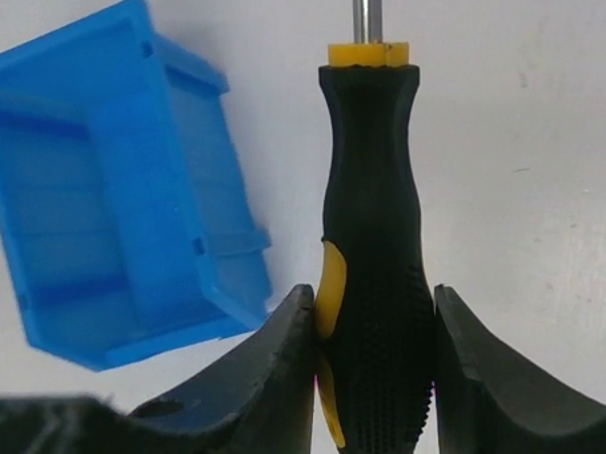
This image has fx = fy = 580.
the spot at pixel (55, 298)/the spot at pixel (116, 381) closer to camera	the spot at pixel (55, 298)
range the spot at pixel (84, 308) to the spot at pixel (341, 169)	0.402 m
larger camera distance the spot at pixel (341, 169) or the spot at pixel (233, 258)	the spot at pixel (233, 258)
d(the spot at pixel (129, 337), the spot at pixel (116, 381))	0.061 m
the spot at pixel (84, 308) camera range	0.475 m
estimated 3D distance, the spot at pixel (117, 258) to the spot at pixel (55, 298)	0.083 m
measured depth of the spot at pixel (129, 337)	0.508 m
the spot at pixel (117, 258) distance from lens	0.526 m
